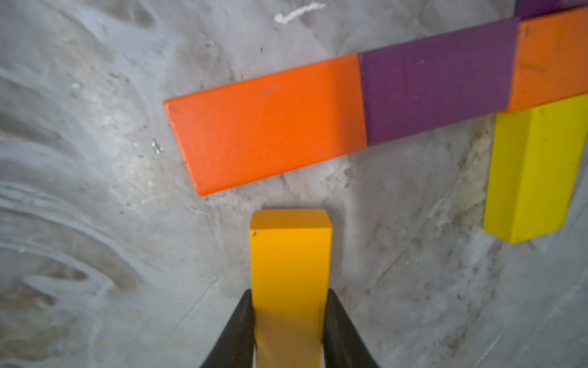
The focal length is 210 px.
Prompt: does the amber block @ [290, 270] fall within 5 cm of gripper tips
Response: yes

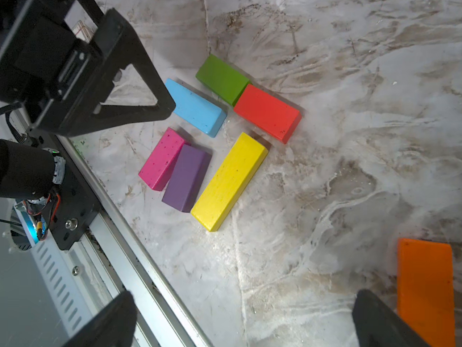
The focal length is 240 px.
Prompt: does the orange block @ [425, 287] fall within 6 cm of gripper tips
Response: no

